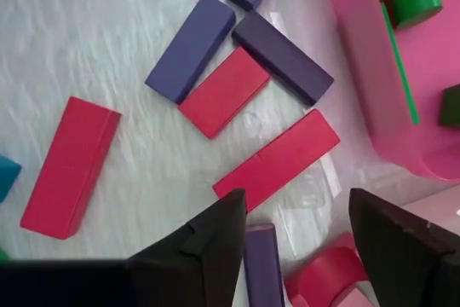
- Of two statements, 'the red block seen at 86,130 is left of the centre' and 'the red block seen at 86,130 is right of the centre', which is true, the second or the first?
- The first.
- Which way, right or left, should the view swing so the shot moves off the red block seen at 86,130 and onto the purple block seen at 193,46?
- Right.
